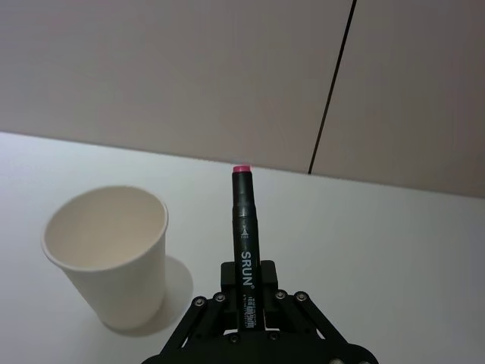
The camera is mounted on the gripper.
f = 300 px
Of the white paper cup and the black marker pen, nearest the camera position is the black marker pen.
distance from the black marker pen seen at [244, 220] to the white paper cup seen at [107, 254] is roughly 0.176 m
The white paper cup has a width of 0.088 m.
